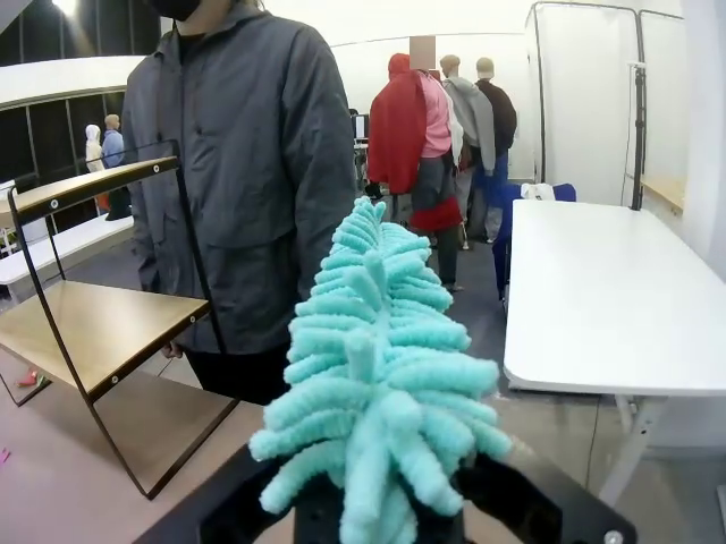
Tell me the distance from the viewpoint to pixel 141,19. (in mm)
I'd say 5091 mm.
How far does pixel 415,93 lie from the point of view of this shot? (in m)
It's about 2.024 m away.
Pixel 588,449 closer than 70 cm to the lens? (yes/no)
No
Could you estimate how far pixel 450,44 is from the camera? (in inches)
Its depth is about 185.7 in.
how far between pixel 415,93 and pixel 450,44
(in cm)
Estimated: 356.0 cm.
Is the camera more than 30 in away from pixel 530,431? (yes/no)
Yes
